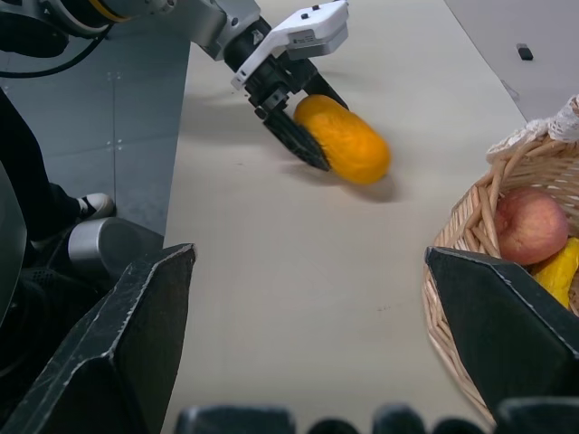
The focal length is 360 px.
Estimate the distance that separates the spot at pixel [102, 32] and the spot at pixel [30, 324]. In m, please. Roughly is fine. roughly 0.28 m
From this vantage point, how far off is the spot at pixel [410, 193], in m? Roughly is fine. roughly 0.33 m
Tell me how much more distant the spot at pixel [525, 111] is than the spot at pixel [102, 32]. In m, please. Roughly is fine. roughly 0.08 m
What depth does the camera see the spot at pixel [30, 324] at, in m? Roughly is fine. roughly 0.32 m
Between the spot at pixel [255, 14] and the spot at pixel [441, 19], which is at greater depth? the spot at pixel [441, 19]
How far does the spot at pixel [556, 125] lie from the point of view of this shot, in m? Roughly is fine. roughly 0.24 m
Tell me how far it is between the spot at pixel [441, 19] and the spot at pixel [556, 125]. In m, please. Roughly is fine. roughly 0.36 m
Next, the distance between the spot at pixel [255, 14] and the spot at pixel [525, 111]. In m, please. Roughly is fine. roughly 0.33 m
